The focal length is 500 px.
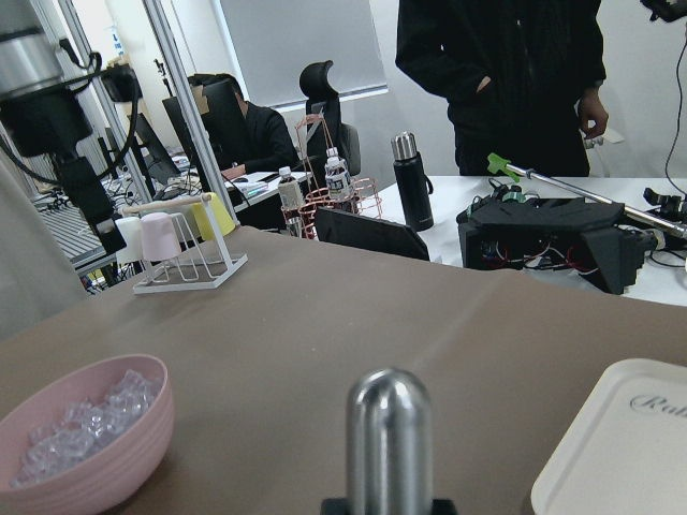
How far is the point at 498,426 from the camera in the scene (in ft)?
1.572

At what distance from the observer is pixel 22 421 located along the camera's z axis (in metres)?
0.562

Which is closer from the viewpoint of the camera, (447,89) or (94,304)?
(94,304)

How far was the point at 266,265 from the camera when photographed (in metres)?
1.037

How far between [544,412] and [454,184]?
1.117 meters

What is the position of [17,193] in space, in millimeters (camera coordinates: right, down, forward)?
(-1006, -192, 1523)

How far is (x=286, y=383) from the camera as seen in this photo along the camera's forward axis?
2.088 ft

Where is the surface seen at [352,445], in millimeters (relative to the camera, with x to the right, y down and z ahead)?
(2, 40, 105)

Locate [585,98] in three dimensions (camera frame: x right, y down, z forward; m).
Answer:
(0.725, -0.476, 1.494)

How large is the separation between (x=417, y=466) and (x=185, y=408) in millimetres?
609

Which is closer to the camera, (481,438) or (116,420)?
(481,438)

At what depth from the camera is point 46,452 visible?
536 millimetres

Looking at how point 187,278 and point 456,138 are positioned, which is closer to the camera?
point 187,278

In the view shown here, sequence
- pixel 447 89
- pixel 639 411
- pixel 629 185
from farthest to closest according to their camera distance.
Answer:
pixel 447 89
pixel 629 185
pixel 639 411

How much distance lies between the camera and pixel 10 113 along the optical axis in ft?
1.471

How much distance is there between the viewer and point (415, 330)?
66.9 centimetres

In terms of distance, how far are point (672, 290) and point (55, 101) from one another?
0.859 meters

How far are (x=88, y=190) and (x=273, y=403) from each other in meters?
0.320

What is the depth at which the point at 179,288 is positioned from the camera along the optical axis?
1036 millimetres

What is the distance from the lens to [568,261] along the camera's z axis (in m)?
0.857

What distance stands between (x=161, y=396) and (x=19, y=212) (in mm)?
1327

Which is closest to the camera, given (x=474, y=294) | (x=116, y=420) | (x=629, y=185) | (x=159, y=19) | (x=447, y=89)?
(x=116, y=420)

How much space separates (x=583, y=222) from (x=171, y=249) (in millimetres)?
761
